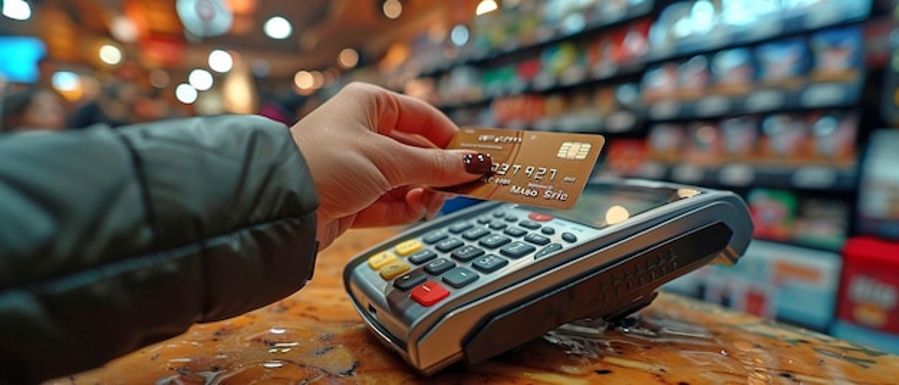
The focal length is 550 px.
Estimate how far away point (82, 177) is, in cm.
16.5
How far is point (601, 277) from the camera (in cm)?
22.5
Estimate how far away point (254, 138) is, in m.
0.206
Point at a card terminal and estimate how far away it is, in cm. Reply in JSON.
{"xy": [536, 267], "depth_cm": 21.9}
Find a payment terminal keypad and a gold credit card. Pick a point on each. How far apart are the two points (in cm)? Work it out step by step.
Payment terminal keypad: pixel (467, 253), depth: about 24.9 cm
Gold credit card: pixel (530, 165), depth: about 26.2 cm
Difference across the image: about 5.1 cm
Depth difference = 26.2 - 24.9 = 1.3 cm
Straight-line distance = sqrt(difference across the image^2 + depth difference^2) = sqrt(5.1^2 + 1.3^2) = 5.3 cm
